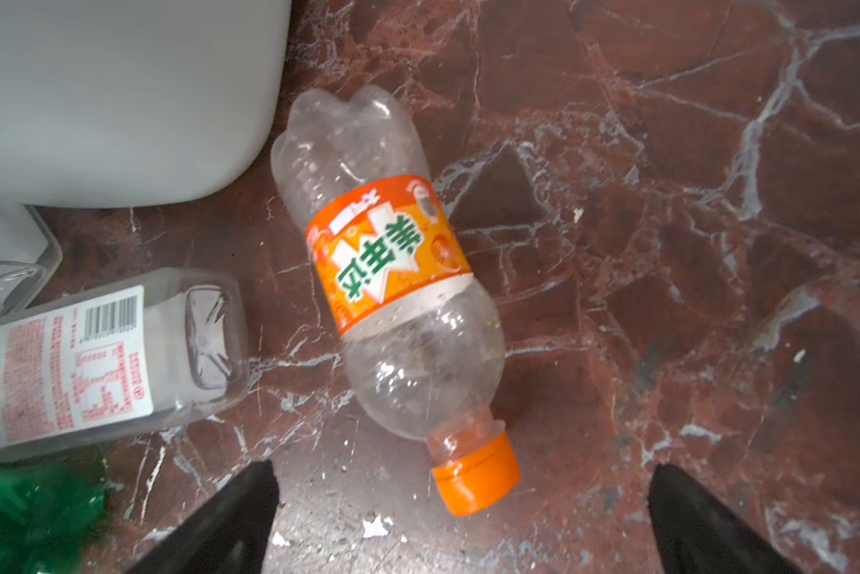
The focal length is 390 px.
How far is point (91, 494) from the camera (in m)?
0.20
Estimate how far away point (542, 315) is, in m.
0.18
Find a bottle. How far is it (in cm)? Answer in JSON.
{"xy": [415, 316], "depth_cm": 13.4}
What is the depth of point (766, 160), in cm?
16.9
